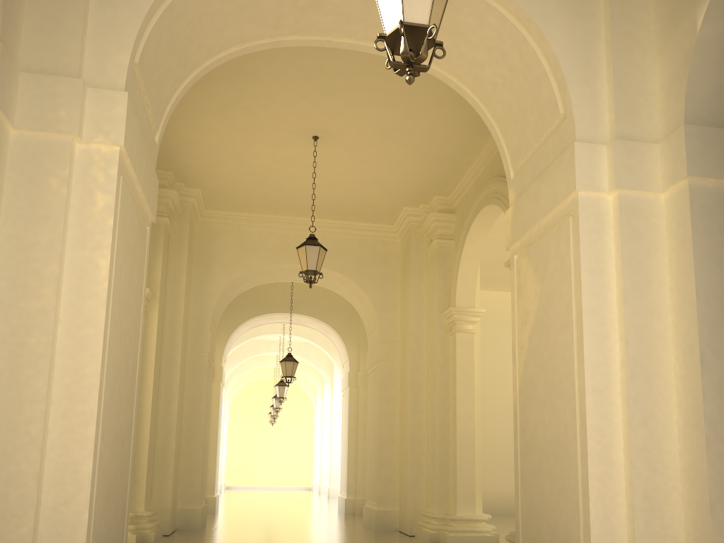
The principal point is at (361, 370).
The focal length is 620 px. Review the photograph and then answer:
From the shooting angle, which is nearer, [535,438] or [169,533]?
[535,438]

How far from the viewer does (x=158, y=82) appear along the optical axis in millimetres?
5455

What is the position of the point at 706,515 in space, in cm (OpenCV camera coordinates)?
(249, 104, 446)

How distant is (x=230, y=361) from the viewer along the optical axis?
86.4ft

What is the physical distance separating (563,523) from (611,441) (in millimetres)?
815

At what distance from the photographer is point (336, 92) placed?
29.1 feet

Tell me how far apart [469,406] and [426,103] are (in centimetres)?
521

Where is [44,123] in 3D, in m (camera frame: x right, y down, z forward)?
(-2.22, -1.72, 4.32)

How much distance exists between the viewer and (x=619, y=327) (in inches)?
195

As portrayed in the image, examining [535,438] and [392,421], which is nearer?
[535,438]

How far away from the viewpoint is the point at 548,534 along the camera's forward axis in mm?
5349

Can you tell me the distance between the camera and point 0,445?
13.1 ft

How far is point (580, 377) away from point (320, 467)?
25.9 meters

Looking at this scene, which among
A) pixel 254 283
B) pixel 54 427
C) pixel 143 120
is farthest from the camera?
pixel 254 283

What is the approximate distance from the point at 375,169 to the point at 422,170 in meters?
0.85

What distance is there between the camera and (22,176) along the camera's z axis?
4.28 meters

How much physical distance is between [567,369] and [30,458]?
4060mm

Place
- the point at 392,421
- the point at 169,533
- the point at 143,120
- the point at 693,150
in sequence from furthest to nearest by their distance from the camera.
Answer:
the point at 392,421 > the point at 169,533 > the point at 143,120 > the point at 693,150

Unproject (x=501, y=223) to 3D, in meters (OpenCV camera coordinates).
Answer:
(3.10, -3.25, 13.75)

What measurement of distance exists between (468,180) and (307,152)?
2965mm

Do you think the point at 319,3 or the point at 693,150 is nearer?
the point at 693,150

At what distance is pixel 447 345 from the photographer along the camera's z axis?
11.8 m

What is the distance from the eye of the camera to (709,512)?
14.6 ft
